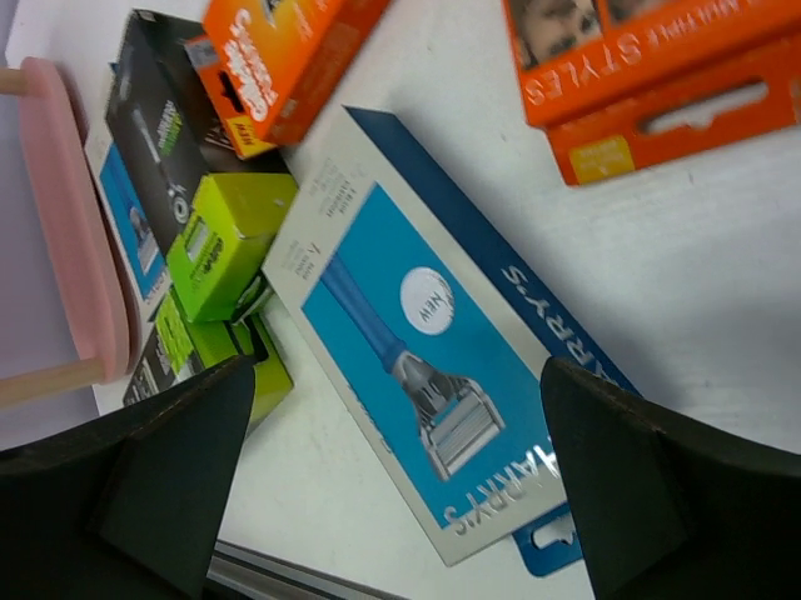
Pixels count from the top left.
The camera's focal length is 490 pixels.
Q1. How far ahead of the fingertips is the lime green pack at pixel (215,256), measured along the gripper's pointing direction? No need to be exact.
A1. The lime green pack at pixel (215,256) is 0.13 m ahead.

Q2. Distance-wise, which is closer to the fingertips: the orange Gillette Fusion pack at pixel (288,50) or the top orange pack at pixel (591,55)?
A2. The top orange pack.

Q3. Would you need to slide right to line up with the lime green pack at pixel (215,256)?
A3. No

